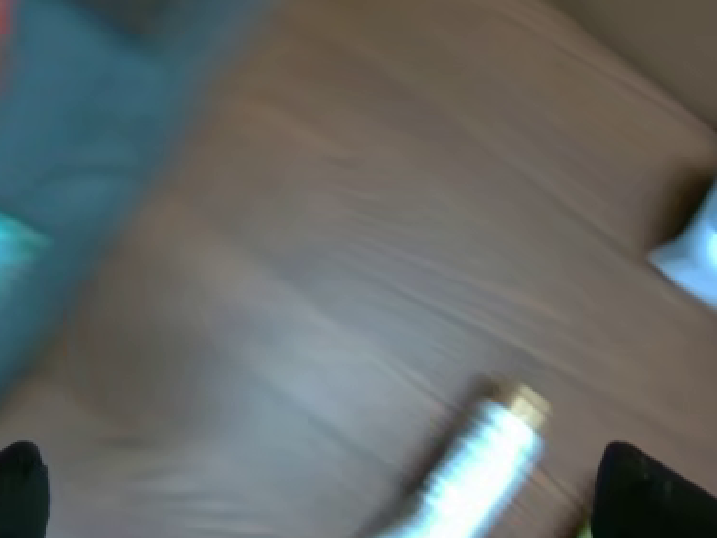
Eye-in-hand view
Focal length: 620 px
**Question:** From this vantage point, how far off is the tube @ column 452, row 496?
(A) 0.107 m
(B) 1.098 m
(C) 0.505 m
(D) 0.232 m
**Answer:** (C) 0.505 m

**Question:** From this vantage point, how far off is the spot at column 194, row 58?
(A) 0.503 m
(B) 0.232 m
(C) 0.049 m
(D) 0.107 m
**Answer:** (A) 0.503 m

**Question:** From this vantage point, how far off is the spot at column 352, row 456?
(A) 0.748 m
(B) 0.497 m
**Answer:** (B) 0.497 m

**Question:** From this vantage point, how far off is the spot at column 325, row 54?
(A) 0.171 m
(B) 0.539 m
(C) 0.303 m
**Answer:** (B) 0.539 m

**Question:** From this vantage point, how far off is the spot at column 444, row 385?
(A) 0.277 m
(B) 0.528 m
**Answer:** (B) 0.528 m

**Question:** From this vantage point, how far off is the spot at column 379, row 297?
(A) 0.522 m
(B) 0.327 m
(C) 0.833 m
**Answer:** (A) 0.522 m

